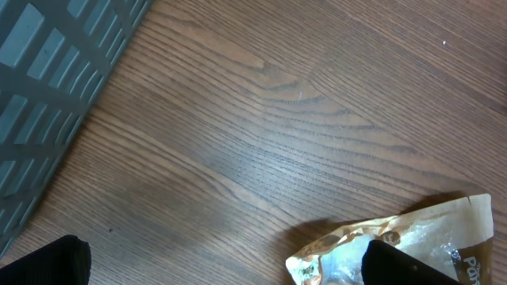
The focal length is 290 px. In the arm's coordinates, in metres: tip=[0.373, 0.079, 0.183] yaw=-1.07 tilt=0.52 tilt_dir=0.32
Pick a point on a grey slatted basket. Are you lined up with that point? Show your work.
Grey slatted basket: pixel (6, 83)
Where the gripper would land: (203, 194)
Offset right in the picture ≈ -0.095 m
Offset up in the picture ≈ 0.066 m
Picture right, in the arm's axes = (cos(yaw), sin(yaw)) = (cos(-1.07), sin(-1.07)) = (0.480, -0.877)
Picture up, in the arm's axes = (-sin(yaw), cos(yaw)) = (0.877, 0.480)
Move = offset right × picture right + offset up × picture up = -0.095 × (0.480, -0.877) + 0.066 × (0.877, 0.480) = (0.012, 0.115) m
Goal = tip + move = (0.373, 0.079) + (0.012, 0.115) = (0.385, 0.194) m
Length of the move = √(0.012² + 0.115²) = 0.116 m
Lined up (within 0.02 m)? 0.116 ≥ 0.02, so no
